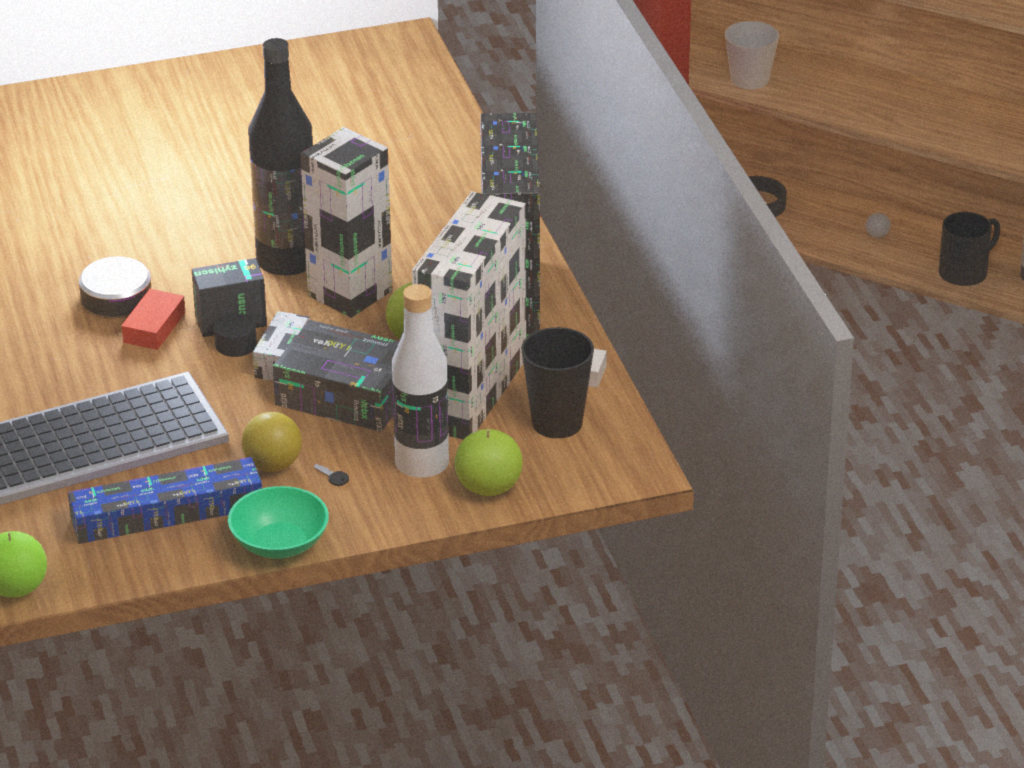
Work out how far the box seen at (228, 293) is from the surface at (348, 423).
0.24 m
Estimate the real-world distance between the bottle seen at (420, 391) and the block seen at (153, 319).
0.43 m
What depth would a depth sensor at the camera report for the bottle seen at (420, 391)?
3.63 m
Compute the depth of the block seen at (153, 319) in camera coordinates.
3.91 m
How far away does the box seen at (228, 293) sit from the point where this was shot?
3.89 m
Roughly how far is the surface at (72, 455) from the surface at (133, 447) in the actual scene?
0.07 m
Ranking the surface at (174, 651) and the surface at (348, 423) by distance from the camera, which comes out farther?
the surface at (174, 651)
